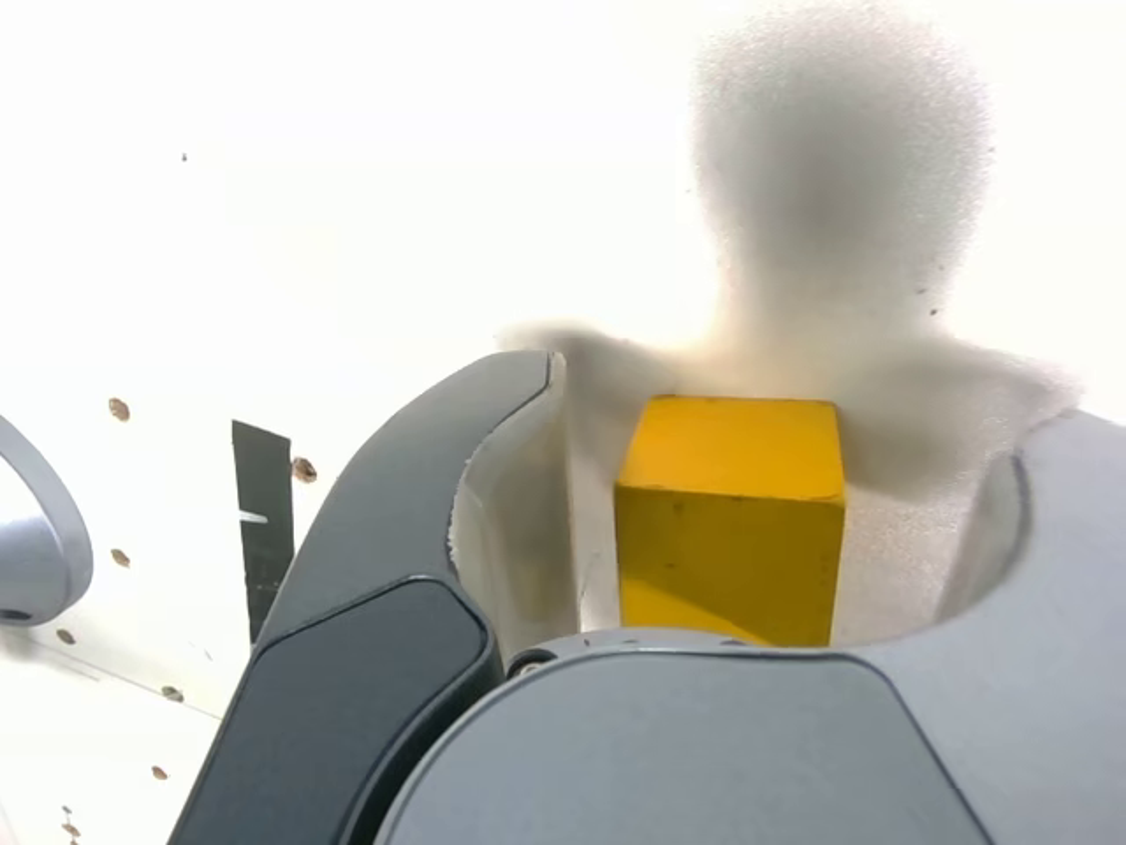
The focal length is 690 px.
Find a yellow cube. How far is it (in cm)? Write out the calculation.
Pixel: (732, 509)
Endpoints: (615, 517), (844, 524)
Size in the image = √((844 − 615)² + (524 − 517)²) = 229 px
Physical size ≈ 3.9 cm
Depth = focal length × physical size ÷ size in the image = 690 × 3.9 ÷ 229 = 11.8 cm
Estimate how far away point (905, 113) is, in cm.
12.0
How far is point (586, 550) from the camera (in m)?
0.185
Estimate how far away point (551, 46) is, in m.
0.132
